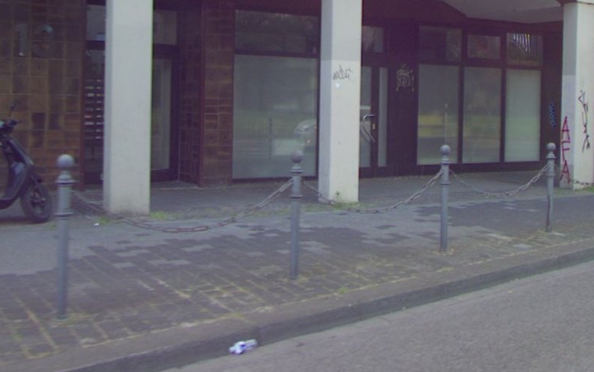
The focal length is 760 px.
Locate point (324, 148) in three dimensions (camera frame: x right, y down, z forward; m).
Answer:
(0.38, -0.52, 10.70)

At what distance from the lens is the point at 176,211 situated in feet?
30.6

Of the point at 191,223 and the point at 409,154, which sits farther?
the point at 409,154

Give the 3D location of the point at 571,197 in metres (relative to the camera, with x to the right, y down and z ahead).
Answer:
(4.21, 0.14, 12.04)

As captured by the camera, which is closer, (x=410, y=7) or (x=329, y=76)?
(x=329, y=76)

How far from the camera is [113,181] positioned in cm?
897

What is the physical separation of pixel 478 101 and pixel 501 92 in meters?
0.65

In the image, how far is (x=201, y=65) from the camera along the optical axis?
1202 cm

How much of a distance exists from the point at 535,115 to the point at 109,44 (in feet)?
35.3

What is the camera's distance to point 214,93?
12147mm

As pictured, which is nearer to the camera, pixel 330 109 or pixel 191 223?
pixel 191 223

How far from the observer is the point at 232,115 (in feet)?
40.4

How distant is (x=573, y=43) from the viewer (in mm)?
13159

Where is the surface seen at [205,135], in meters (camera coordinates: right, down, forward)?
(-1.48, -0.78, 12.14)

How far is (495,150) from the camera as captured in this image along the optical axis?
16.1m

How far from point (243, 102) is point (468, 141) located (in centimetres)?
529

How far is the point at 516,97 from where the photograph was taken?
16.3 metres

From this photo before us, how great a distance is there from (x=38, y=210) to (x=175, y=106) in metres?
4.49

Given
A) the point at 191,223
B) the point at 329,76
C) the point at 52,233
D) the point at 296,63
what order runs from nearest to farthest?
1. the point at 52,233
2. the point at 191,223
3. the point at 329,76
4. the point at 296,63

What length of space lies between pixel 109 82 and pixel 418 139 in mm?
7561

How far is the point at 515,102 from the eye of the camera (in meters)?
16.3

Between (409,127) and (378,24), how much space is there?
2652 mm

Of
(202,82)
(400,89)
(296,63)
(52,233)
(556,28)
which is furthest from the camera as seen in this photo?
(556,28)
